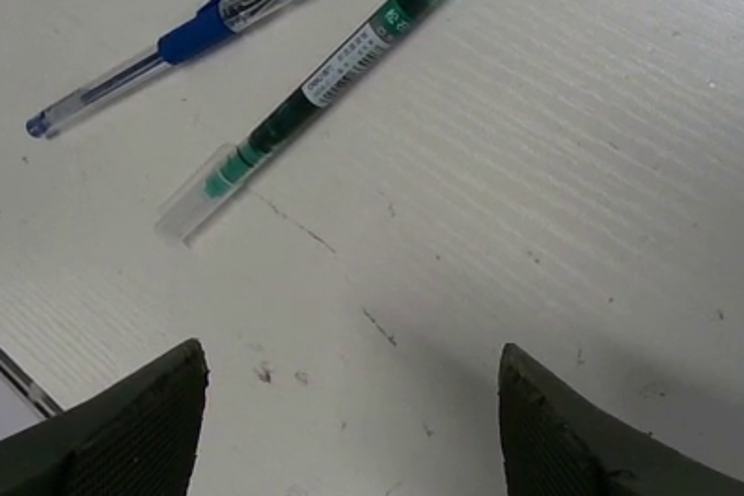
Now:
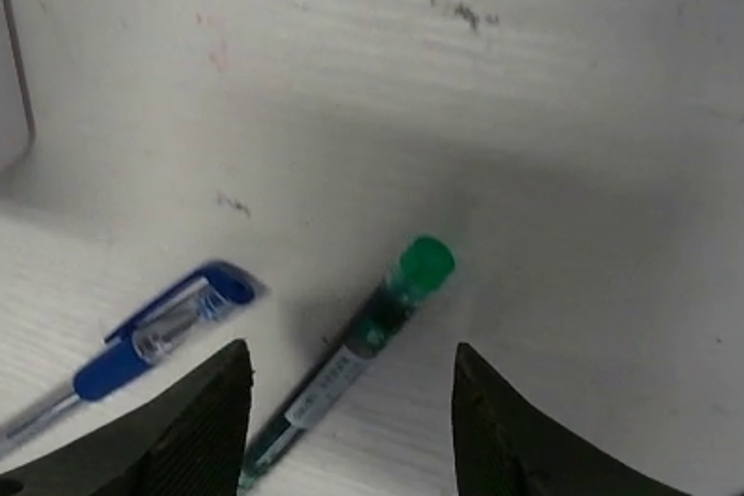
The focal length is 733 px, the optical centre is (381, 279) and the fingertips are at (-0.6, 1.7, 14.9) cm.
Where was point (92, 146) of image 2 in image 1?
out of view
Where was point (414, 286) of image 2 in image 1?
out of view
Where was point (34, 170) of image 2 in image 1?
out of view
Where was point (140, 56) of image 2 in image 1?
out of view
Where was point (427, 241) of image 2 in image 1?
out of view
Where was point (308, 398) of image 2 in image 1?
[326, 69]
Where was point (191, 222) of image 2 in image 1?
out of view
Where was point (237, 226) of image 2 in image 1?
out of view
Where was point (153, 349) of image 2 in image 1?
[238, 18]
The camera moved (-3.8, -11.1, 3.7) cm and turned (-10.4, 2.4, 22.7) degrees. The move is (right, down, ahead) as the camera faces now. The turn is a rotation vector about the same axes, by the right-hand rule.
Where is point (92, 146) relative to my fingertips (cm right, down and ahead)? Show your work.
Same point in image 1: out of view, so can't triangulate
Depth by eye ~ 15.2 cm
Right of the camera = (x - centre x) * depth / focal length = (92 - 381) * 15.2 / 733 = -6.0 cm
Down from the camera = (y - centre y) * depth / focal length = (146 - 279) * 15.2 / 733 = -2.8 cm
Offset = (right, down, depth) - fingertips = (-6.0, -2.8, 15.2) - (-0.6, 1.7, 14.9) = (-5.4, -4.5, 0.3) cm
Between the fingers? no
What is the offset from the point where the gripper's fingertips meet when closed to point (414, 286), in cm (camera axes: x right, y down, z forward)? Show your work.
Same point in image 1: out of view, so can't triangulate
Depth by eye ~ 13.9 cm
Right of the camera = (x - centre x) * depth / focal length = (414 - 381) * 13.9 / 733 = 0.6 cm
Down from the camera = (y - centre y) * depth / focal length = (286 - 279) * 13.9 / 733 = 0.1 cm
Offset = (right, down, depth) - fingertips = (0.6, 0.1, 13.9) - (-0.6, 1.7, 14.9) = (1.2, -1.6, -1.0) cm
Between the fingers? maybe
